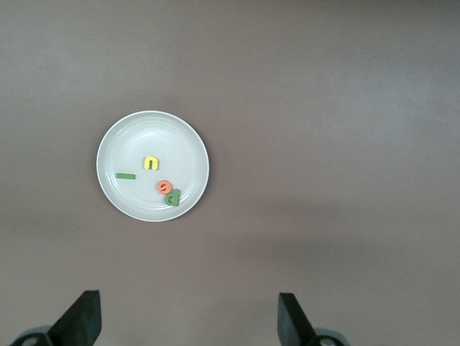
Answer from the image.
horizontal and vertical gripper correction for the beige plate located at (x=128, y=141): Left by 0.14 metres; up by 0.10 metres
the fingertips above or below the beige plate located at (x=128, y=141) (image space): Below
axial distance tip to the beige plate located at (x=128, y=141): 0.39 metres
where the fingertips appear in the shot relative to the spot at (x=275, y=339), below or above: Above
